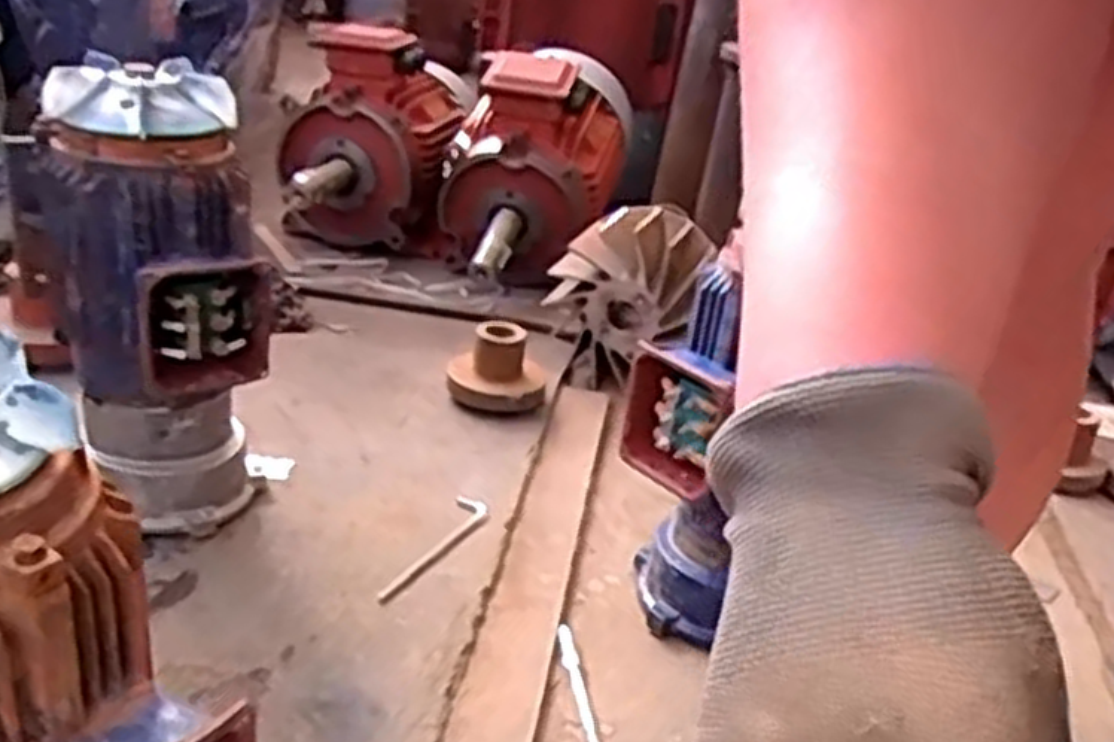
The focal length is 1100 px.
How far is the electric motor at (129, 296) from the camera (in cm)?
98.2
